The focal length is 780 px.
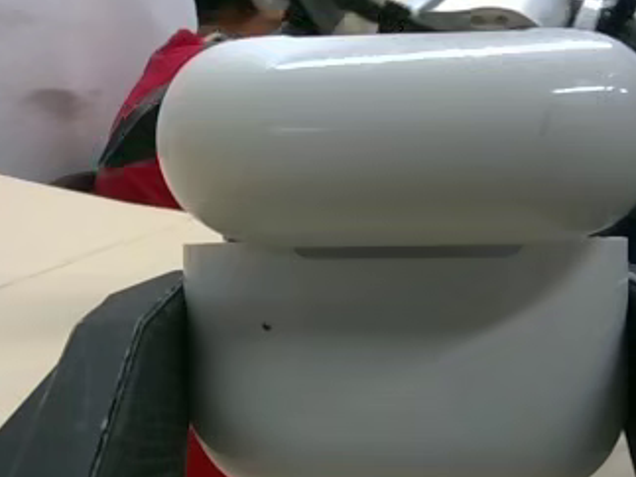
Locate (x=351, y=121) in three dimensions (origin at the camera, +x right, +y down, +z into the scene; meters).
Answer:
(0.003, -0.011, 0.076)

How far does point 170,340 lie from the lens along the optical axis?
8.7 centimetres

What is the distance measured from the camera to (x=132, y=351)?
77mm

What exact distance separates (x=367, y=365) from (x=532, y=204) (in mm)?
25

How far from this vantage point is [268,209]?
0.080m

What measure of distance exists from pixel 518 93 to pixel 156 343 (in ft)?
0.147

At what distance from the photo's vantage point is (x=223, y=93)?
77mm

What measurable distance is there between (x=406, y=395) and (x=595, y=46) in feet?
0.136

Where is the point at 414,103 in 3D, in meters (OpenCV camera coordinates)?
(0.009, -0.013, 0.076)

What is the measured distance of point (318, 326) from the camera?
3.44 inches

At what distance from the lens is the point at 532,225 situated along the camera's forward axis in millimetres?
79

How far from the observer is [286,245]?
8.6 centimetres

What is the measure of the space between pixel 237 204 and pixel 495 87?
0.028 meters

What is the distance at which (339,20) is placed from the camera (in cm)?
33.3

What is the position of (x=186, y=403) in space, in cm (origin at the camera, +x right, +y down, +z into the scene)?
(-1.6, 1.9, 9.1)

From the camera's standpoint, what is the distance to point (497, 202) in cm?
7.7

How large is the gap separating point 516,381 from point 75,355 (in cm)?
4.6
